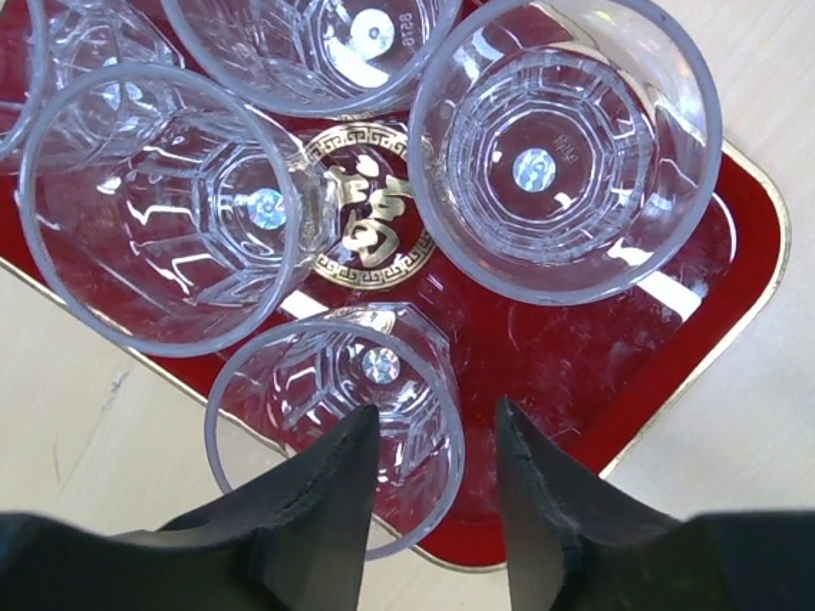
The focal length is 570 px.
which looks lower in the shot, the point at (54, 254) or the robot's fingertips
the robot's fingertips

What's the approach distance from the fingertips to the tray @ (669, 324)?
5 cm

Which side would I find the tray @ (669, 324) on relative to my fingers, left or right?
right

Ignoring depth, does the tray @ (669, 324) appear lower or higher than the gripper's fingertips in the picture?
higher

